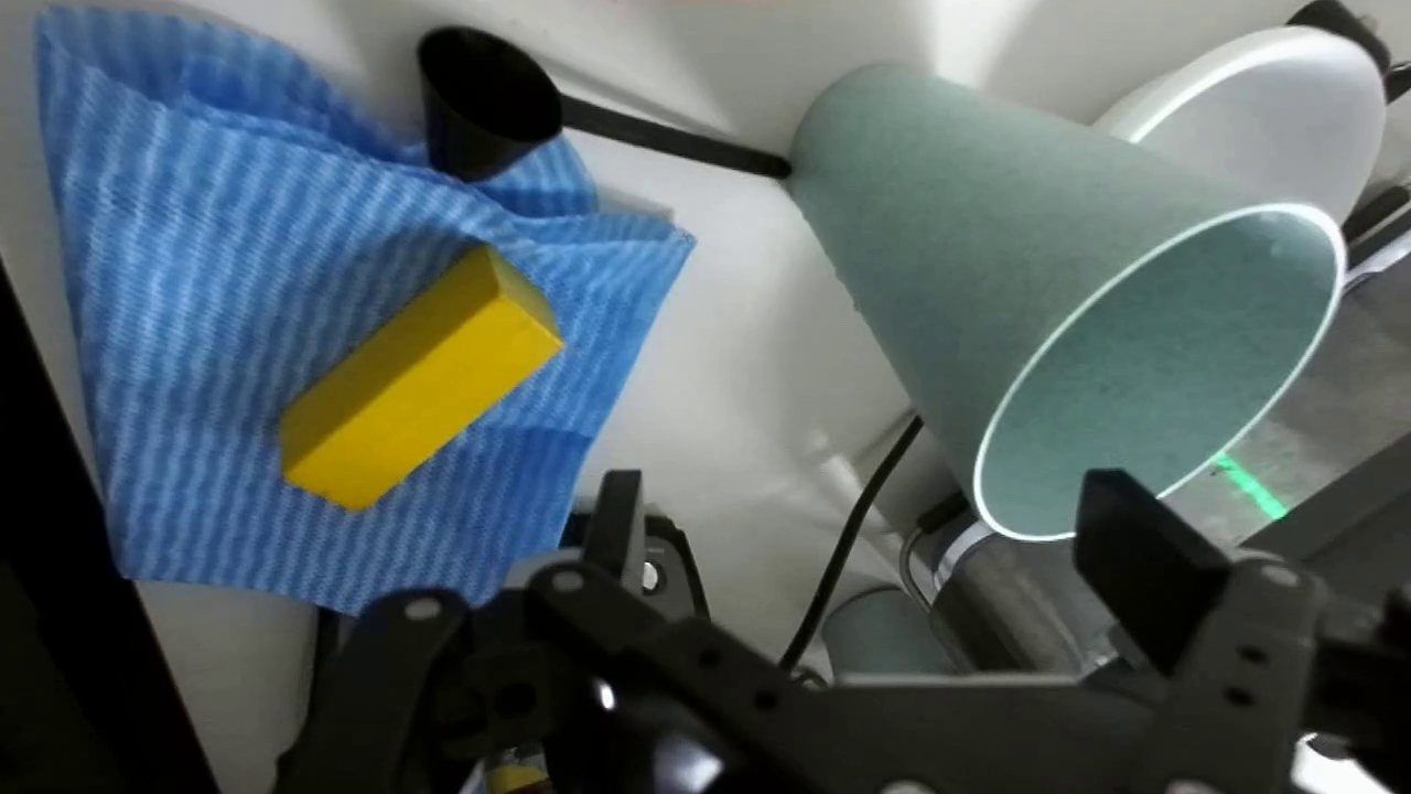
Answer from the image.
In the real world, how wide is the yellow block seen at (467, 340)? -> Probably around 0.036 metres.
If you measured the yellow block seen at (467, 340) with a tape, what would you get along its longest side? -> Best guess, 0.086 metres.
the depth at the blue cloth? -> That's 0.198 metres.
